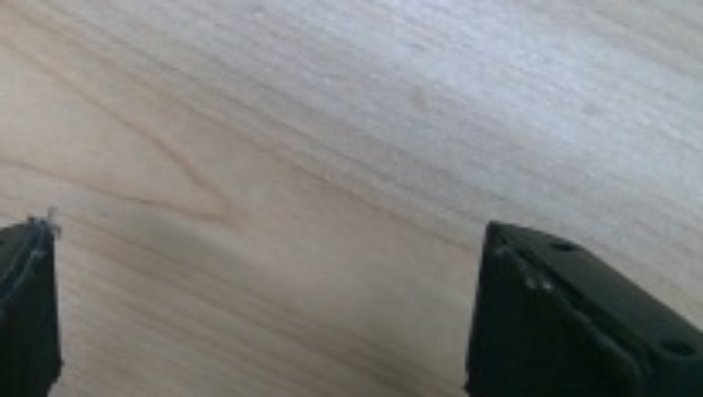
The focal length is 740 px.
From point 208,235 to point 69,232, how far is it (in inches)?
0.89

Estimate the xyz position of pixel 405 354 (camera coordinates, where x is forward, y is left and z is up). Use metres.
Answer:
(0.122, -0.008, -0.025)

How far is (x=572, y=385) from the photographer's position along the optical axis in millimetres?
81

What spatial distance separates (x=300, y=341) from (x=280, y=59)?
0.151 ft

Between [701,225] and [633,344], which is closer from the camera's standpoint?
[633,344]

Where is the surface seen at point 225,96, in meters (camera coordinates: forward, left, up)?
(0.120, 0.021, 0.017)

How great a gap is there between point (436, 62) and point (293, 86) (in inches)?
0.93

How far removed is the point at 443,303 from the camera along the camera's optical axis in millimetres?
124

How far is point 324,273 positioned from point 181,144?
31 millimetres

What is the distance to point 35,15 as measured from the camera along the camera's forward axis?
0.12 m

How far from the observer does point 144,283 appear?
11.5cm

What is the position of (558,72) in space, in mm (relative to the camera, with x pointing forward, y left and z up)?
(130, -33, 20)

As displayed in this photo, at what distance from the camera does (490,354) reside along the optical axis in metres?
0.10

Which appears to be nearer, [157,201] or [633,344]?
[633,344]

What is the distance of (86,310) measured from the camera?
0.11 meters

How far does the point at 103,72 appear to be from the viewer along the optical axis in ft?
0.38

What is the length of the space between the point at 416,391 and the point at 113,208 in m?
0.06

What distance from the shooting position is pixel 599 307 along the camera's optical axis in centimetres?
7.9

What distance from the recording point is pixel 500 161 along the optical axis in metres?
0.13
